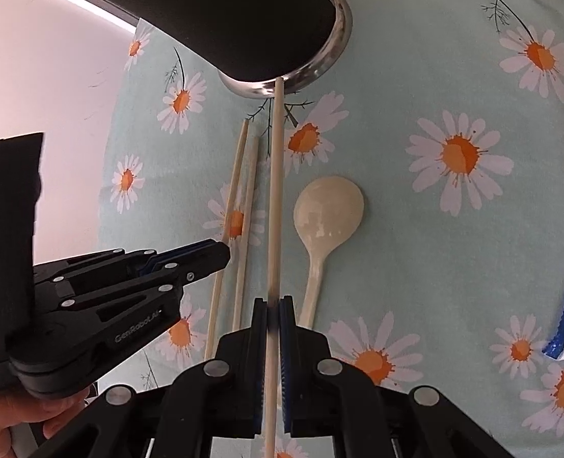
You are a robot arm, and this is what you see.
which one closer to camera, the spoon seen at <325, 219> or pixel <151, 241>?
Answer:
the spoon seen at <325, 219>
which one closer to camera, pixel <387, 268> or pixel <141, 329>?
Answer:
pixel <141, 329>
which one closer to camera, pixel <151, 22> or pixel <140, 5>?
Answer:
pixel <140, 5>
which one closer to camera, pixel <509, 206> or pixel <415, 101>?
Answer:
pixel <509, 206>
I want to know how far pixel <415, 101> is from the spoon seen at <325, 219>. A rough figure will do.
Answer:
9 cm
